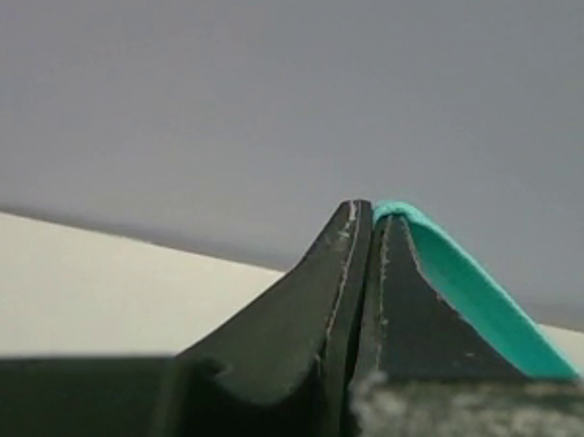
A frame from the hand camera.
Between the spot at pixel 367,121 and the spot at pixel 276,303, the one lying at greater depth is the spot at pixel 367,121.
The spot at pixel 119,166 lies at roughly 784 millimetres from the camera.
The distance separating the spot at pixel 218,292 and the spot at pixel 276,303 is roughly 728 millimetres.
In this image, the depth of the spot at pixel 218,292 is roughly 818 millimetres.
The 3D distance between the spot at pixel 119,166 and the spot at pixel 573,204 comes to 450 millimetres.
